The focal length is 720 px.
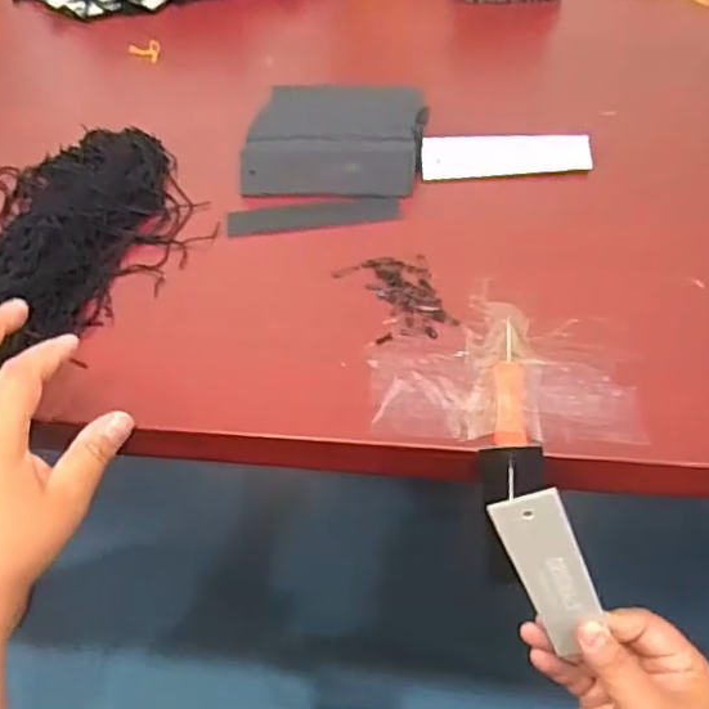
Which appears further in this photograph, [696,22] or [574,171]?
[696,22]

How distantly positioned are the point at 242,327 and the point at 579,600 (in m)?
0.26

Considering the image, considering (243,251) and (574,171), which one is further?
(574,171)

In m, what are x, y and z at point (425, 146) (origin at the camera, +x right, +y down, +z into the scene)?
(0.056, -0.155, 0.604)

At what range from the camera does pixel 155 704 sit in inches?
38.97

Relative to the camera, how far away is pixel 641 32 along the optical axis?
0.85 metres

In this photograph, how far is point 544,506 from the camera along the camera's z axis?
322 millimetres

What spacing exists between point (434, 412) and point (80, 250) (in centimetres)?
27.5

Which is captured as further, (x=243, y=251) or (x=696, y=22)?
(x=696, y=22)

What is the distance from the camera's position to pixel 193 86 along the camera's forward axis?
3.053 feet

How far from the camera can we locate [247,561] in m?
1.06

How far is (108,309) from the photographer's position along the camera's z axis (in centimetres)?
47.9

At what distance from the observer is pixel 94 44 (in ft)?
2.99

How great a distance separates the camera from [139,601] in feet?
3.46

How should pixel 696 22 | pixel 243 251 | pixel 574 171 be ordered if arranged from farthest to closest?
pixel 696 22
pixel 574 171
pixel 243 251

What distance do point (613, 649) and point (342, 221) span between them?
0.35 meters

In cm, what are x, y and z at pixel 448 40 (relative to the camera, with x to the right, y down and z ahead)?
(11.0, -34.9, 91.8)

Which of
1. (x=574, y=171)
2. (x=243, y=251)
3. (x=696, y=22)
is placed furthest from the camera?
(x=696, y=22)

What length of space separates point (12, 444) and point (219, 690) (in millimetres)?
790

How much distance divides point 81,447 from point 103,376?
64 mm

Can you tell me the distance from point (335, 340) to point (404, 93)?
284 millimetres

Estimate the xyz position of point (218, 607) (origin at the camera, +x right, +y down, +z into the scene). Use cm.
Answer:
(-20.9, 39.3, 104.2)

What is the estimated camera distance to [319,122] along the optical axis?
596 millimetres
